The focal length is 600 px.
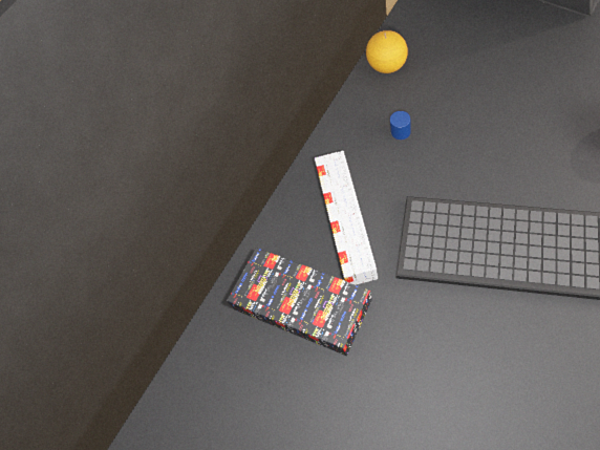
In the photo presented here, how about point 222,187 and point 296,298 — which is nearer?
point 296,298

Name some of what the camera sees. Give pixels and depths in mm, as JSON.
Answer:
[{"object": "box", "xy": [301, 300], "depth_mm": 819}, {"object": "cylinder", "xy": [400, 125], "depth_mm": 929}, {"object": "keyboard", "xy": [533, 250], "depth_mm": 811}]

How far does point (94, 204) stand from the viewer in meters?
1.03

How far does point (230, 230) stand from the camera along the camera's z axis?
57.72 inches

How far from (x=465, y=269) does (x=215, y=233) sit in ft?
2.39

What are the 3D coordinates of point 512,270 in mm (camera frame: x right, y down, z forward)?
(293, 62, 807)

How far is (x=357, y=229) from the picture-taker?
33.63 inches

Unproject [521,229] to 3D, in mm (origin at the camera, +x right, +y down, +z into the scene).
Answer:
(314, 6, 829)

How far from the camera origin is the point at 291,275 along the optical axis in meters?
0.84

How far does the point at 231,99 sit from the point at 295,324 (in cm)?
61.5

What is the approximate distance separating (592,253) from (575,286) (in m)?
0.06

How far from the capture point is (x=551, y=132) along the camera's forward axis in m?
0.91

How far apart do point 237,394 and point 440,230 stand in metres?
0.36

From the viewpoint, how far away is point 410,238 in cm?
85.5

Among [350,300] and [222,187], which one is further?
[222,187]

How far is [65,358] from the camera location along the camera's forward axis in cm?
111.7

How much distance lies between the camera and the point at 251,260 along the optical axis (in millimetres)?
862
